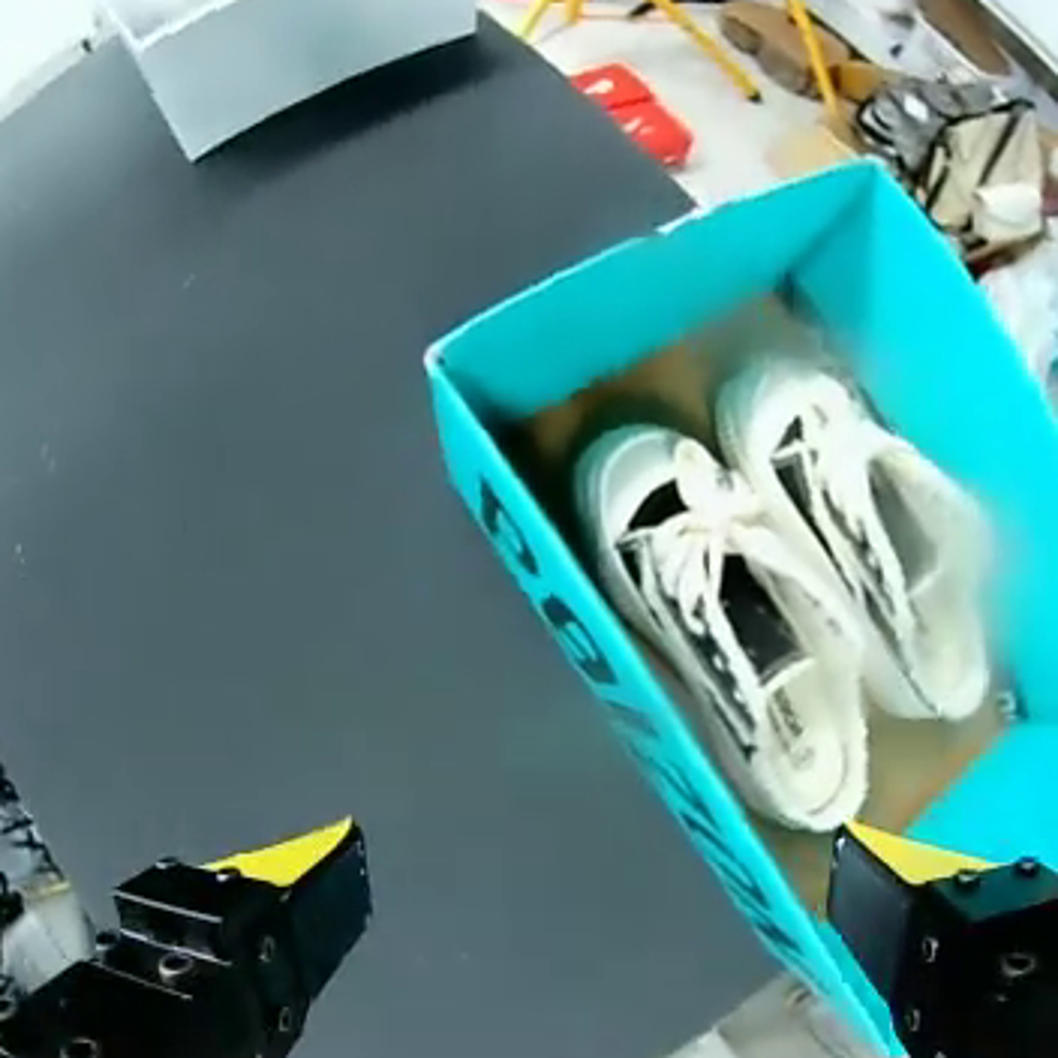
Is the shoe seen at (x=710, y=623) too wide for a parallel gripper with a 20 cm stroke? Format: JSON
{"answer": false}
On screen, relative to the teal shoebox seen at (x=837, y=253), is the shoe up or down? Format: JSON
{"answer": "down"}
